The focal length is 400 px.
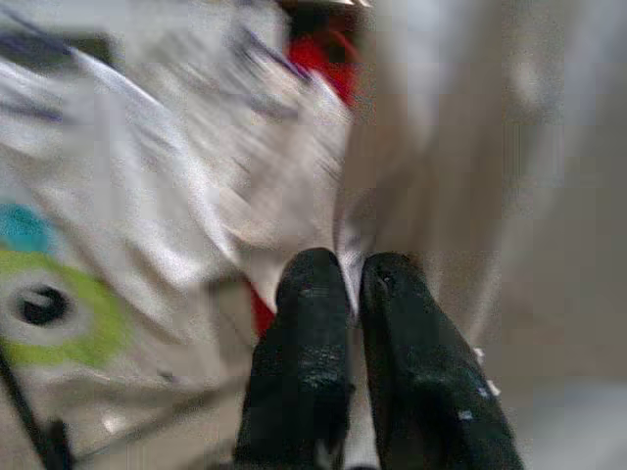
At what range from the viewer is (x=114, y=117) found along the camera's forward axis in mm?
460

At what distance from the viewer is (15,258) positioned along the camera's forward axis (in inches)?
23.55

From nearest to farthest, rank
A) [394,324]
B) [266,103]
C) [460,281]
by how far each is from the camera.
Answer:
[394,324] → [460,281] → [266,103]

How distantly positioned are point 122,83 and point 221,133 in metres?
0.17

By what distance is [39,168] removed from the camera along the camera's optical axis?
495mm

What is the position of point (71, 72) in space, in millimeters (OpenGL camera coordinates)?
(-284, 190, -454)

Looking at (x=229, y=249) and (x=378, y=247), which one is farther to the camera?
(x=229, y=249)

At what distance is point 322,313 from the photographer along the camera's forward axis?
0.07 metres

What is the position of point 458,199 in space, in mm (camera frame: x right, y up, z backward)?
(29, 8, -82)

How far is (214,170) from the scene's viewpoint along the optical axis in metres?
0.59

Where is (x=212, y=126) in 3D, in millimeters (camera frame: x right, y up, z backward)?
(-158, 165, -592)

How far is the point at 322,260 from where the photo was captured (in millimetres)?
79

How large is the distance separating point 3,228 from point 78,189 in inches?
6.68

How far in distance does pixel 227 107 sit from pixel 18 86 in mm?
254

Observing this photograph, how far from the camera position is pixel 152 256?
52.0 cm

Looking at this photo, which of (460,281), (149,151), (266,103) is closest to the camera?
(460,281)

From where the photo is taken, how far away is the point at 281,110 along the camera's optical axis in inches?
24.55

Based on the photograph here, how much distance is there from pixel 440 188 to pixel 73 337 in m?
0.79

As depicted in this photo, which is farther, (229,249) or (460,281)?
(229,249)

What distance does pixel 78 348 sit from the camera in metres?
0.72

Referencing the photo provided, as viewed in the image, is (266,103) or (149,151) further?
(266,103)

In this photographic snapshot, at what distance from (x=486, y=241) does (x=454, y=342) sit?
30 millimetres
